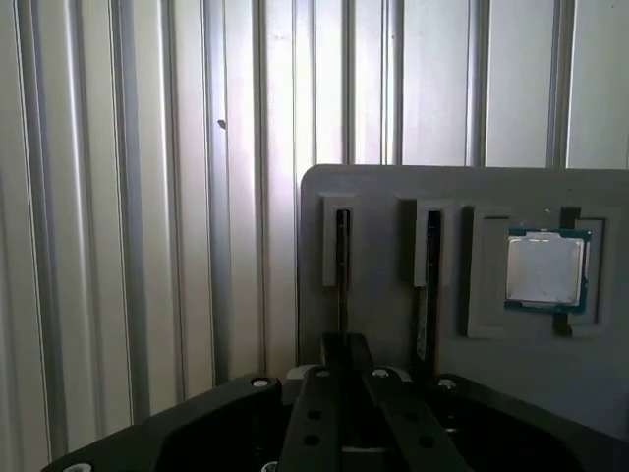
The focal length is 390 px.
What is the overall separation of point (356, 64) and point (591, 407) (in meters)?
0.195

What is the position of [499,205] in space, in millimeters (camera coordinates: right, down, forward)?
(82, -16, 171)

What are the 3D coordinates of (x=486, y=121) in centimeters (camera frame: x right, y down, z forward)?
(7.8, -5.5, 17.7)

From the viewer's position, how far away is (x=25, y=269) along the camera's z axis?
0.176 m

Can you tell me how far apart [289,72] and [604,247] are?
0.519 ft

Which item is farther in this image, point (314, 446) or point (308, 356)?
point (308, 356)

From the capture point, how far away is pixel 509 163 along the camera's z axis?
0.177m

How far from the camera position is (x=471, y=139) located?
0.177m

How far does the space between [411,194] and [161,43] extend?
128mm

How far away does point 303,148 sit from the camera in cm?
17.5

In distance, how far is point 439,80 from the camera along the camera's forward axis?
0.174 metres

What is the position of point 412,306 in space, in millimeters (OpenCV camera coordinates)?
(44, 29, 175)

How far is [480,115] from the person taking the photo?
0.176m

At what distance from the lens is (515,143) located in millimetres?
177

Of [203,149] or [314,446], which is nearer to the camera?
[314,446]

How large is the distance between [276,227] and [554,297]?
127mm

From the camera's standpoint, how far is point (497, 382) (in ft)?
0.592

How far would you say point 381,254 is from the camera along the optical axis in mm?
172

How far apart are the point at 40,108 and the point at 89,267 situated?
0.073 m

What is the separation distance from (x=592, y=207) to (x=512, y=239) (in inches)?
1.48
